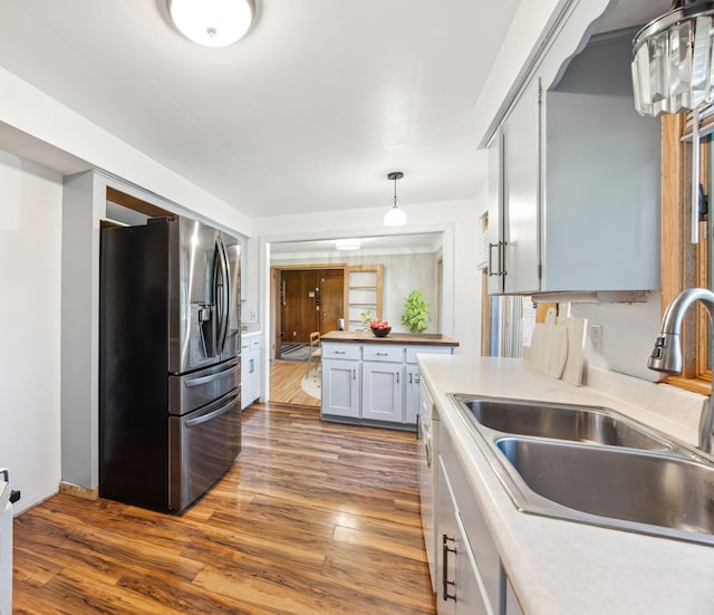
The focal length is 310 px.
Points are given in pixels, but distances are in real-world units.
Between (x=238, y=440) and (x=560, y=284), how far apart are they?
238cm

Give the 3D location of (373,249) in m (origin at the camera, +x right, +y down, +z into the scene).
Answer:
(0.34, -1.22, 6.46)

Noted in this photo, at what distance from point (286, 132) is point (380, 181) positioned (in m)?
1.06

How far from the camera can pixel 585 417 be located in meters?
1.05

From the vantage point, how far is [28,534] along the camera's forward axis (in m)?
1.63

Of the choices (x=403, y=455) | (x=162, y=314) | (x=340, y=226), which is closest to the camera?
(x=162, y=314)

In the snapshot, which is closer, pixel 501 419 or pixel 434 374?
pixel 501 419

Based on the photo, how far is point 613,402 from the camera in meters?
1.11

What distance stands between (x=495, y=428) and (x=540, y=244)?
26.9 inches

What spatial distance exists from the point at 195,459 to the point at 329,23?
2.36 metres

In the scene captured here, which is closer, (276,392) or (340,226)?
(340,226)

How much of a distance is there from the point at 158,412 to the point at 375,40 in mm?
2230

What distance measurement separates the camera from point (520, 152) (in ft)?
3.96

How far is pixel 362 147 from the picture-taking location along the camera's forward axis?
2.26m

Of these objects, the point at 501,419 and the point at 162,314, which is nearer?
the point at 501,419

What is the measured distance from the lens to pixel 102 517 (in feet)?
5.81

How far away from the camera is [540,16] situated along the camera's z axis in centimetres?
103

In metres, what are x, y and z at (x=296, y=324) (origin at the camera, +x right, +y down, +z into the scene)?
(-1.66, 0.46, 8.39)

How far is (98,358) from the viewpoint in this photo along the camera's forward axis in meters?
1.95

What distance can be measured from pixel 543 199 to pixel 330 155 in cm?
176

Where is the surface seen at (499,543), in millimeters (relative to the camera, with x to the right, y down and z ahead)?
(222, 367, 478)

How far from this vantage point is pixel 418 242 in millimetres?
5961

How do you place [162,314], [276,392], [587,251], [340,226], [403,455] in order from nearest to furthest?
[587,251], [162,314], [403,455], [340,226], [276,392]
